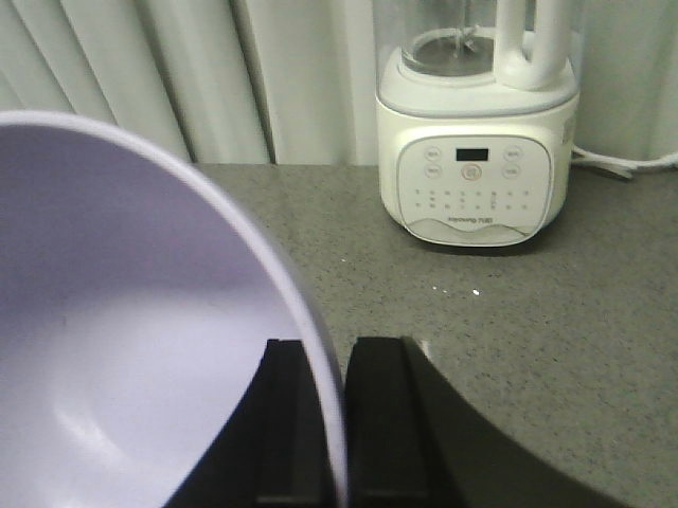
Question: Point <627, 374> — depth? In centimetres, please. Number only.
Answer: 44.7

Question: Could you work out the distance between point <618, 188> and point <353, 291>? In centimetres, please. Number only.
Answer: 34.9

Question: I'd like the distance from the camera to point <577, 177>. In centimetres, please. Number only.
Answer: 66.3

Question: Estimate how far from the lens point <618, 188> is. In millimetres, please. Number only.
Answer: 635

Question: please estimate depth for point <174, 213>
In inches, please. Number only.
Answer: 5.2

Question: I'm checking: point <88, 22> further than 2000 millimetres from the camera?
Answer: No

